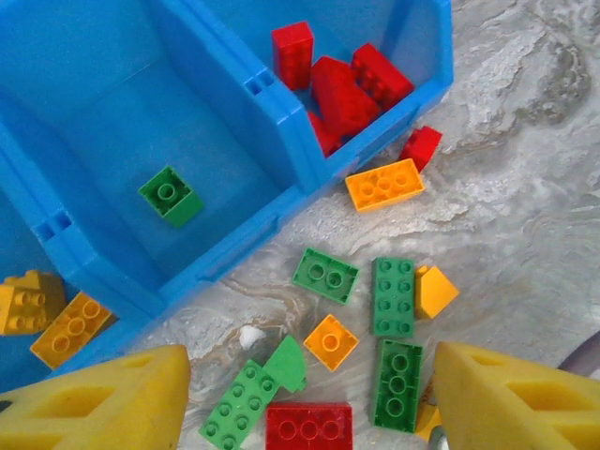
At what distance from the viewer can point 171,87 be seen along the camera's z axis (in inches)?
14.27

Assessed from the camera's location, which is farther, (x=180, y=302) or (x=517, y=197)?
(x=517, y=197)

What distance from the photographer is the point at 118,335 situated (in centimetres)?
24.9

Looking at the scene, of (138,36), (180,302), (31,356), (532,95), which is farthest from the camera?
(532,95)

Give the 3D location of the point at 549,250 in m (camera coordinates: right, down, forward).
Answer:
(0.223, 0.023, 0.332)

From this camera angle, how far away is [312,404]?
0.28 meters

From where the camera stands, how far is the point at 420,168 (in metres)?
0.33

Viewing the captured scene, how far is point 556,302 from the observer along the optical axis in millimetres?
319

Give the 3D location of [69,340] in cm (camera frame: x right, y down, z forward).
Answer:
(-17.7, 8.7, 27.5)

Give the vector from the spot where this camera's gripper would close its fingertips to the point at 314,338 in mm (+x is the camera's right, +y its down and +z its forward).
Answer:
(7, 54, 195)

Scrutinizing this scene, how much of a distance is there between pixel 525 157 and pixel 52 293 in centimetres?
43.8

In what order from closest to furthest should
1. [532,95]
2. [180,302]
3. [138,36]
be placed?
[180,302] < [138,36] < [532,95]

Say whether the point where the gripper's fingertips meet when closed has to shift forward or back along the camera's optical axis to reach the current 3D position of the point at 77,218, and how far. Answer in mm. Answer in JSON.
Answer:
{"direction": "forward", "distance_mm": 123}

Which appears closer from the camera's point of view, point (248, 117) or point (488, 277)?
point (248, 117)

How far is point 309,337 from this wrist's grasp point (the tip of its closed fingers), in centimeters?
19.8

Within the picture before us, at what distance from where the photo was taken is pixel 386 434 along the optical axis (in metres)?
0.29

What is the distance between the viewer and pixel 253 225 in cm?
27.4

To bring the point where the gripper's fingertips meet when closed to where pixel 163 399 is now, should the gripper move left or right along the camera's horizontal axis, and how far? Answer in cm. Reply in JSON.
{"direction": "left", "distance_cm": 3.2}

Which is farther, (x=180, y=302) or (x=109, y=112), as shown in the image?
(x=109, y=112)

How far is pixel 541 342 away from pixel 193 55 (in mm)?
373

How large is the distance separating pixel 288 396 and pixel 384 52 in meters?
0.32

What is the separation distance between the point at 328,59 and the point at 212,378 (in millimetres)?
287

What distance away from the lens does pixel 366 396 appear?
295mm

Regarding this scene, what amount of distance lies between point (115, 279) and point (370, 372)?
206 mm

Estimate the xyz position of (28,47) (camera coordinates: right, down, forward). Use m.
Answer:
(-0.215, -0.139, 0.283)

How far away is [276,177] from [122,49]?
0.620ft

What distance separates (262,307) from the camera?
31.2 cm
